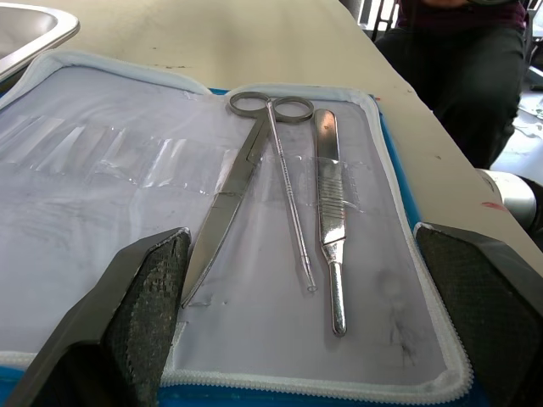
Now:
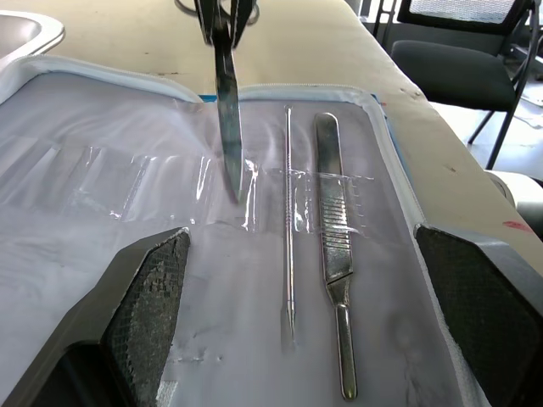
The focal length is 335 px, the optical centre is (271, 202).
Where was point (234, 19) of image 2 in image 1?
moved
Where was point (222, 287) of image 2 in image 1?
[229, 245]
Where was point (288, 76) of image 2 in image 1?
[291, 74]
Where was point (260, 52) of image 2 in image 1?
[266, 52]
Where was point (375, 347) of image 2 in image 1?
[363, 296]
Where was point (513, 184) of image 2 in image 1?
[502, 185]
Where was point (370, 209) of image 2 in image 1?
[363, 187]
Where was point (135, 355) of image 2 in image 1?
on the gripper
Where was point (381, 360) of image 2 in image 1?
[367, 306]
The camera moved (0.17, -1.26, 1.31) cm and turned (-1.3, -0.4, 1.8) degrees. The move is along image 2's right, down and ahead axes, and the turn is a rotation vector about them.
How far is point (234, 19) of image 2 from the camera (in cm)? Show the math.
Same point in image 1: it moved, so can't triangulate
Estimated depth ~ 14.4 cm
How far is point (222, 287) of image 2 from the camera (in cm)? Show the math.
Same point in image 1: (229, 245)
Lens distortion: small
Without the rotation = (229, 245) rotated by (1.3, 0.4, -1.8) degrees = (233, 239)
Shift in y = 239 - 287 = -48 px
Pixels from centre = 239 - 202 = 37 px
Depth = (focal length * move down - pixels from centre * move ahead) / shift = (335 * (-1.26) - 37 * 1.31) / (-48) = (-422.1 - 48.47) / (-48) = -470.57 / (-48) = 9.8 cm
